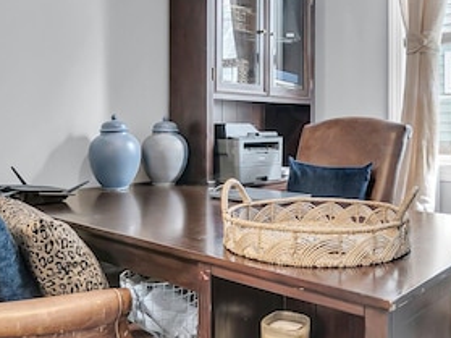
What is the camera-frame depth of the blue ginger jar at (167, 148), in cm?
255.1
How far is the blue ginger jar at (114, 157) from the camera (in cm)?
231.6
